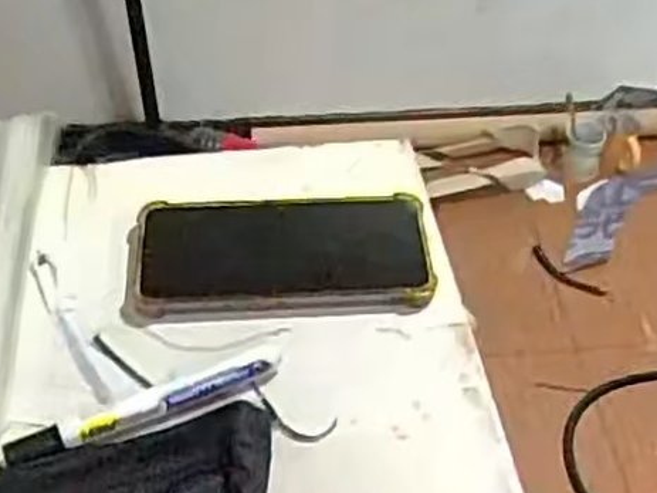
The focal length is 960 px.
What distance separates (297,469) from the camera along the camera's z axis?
45.7 centimetres

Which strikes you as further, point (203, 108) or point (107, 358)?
point (203, 108)

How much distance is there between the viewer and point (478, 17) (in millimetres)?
1973

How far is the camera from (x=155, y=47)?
6.896ft

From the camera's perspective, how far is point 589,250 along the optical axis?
5.858 ft

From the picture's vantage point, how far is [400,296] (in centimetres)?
52.6

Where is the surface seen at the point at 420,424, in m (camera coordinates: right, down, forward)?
(0.046, 0.089, 0.477)

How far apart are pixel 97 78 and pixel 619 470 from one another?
1.349m

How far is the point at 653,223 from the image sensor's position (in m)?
1.782

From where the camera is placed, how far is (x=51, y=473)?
1.466 ft

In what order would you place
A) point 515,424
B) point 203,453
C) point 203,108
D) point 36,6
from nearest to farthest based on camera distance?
point 203,453 < point 515,424 < point 36,6 < point 203,108

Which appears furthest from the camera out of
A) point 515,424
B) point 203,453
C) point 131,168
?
point 515,424

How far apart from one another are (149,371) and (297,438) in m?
0.088

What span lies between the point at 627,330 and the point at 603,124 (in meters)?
0.498

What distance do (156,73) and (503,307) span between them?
99.5cm

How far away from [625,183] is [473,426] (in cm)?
155.2

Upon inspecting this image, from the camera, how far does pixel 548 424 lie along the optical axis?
5.128 ft

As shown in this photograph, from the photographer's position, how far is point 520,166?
188.9 centimetres

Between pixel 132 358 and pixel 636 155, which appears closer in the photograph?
pixel 132 358

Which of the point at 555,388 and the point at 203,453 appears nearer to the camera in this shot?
the point at 203,453

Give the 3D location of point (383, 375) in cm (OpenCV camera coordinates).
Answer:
(2.9, 6.8, 49.9)

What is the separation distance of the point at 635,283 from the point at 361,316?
1318mm

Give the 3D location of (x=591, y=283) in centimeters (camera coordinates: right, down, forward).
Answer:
(47.6, 6.7, 173.8)
